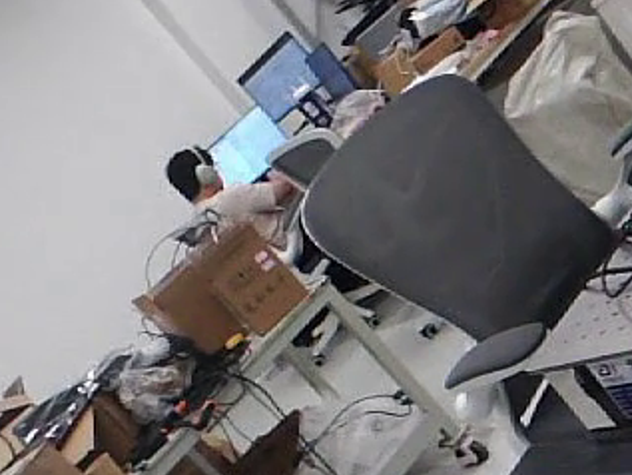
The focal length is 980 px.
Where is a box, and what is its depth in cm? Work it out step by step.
Pixel: (258, 284)
Edge pixels: (228, 258), (286, 316)
Size in the image = sqrt((286 - 228)**2 + (316 - 258)**2) = 82 px
Real size ~ 20.7 cm
Depth = focal length * real size / size in the image = 980 * 20.7 / 82 = 247.4 cm
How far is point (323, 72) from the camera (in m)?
4.321
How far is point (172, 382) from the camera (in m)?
2.304
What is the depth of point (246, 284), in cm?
249.4
